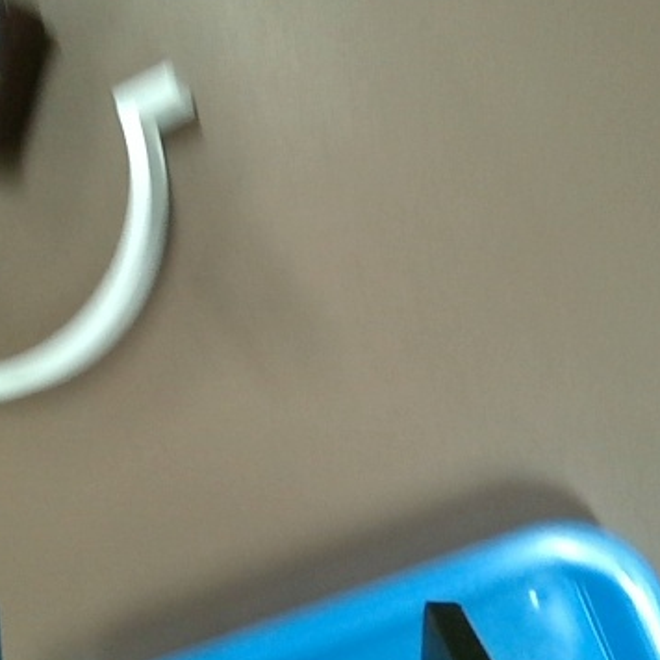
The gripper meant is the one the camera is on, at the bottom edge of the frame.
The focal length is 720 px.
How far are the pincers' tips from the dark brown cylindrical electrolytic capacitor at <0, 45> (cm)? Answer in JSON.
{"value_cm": 24.1}

